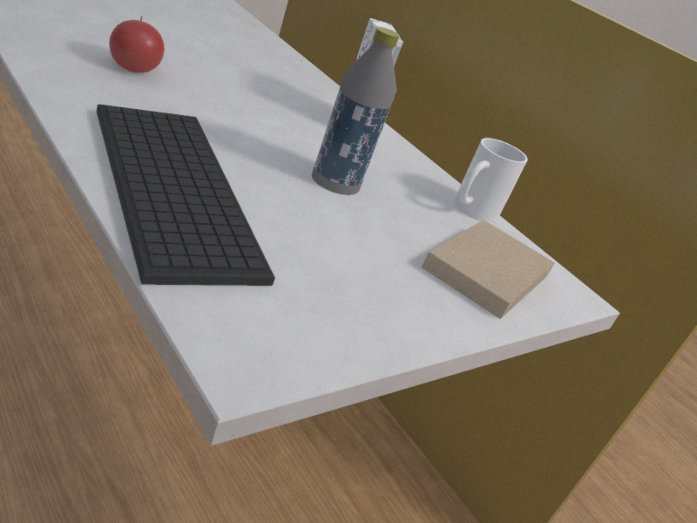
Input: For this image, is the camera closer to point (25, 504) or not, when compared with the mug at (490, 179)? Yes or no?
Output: no
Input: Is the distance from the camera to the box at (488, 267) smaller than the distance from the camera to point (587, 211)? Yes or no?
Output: yes
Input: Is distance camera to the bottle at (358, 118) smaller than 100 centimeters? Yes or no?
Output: yes
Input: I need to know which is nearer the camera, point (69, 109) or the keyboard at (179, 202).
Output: the keyboard at (179, 202)
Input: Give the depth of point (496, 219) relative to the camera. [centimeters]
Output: ~99.5 centimeters
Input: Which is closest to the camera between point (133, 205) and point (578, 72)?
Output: point (133, 205)
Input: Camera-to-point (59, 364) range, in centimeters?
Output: ~150.1 centimeters
